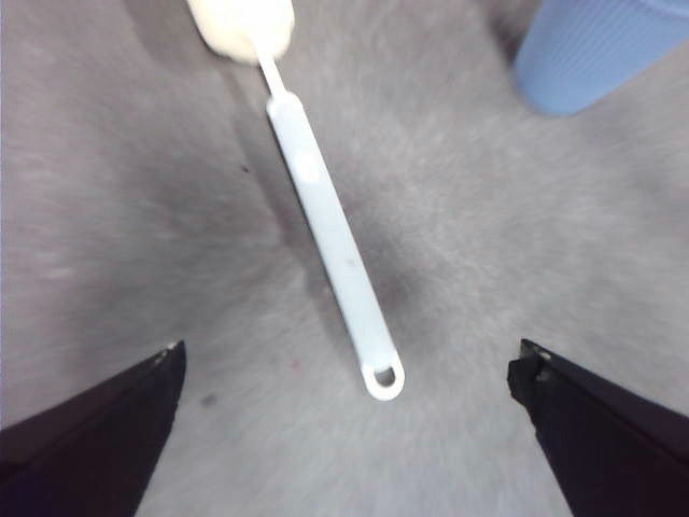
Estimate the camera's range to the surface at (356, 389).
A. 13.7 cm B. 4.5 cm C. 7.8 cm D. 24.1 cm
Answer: D. 24.1 cm
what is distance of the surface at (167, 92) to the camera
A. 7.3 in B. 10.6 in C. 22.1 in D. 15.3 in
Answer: B. 10.6 in
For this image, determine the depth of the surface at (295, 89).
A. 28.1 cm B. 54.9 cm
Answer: A. 28.1 cm
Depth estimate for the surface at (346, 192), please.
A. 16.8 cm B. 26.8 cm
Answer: B. 26.8 cm
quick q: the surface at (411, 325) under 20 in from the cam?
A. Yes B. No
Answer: A. Yes
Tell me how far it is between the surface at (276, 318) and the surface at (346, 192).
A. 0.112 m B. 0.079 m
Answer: B. 0.079 m
